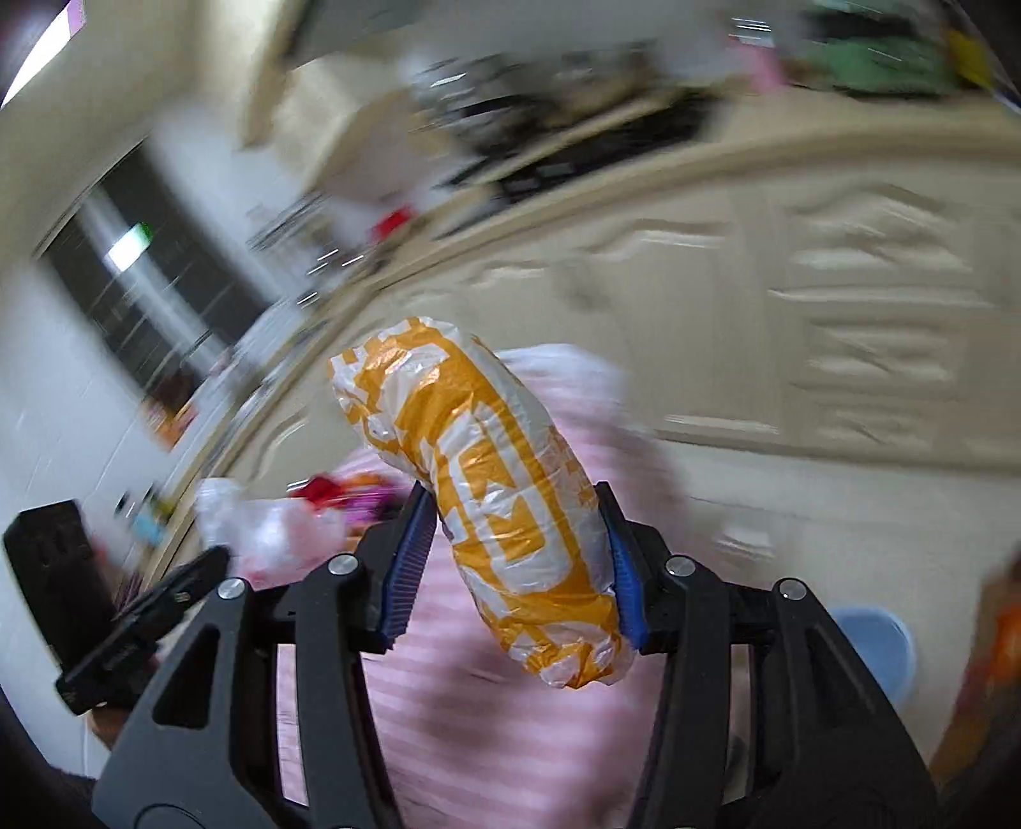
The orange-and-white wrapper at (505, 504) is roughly 40 millimeters across.
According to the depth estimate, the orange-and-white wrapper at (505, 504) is 93 millimeters from the camera.
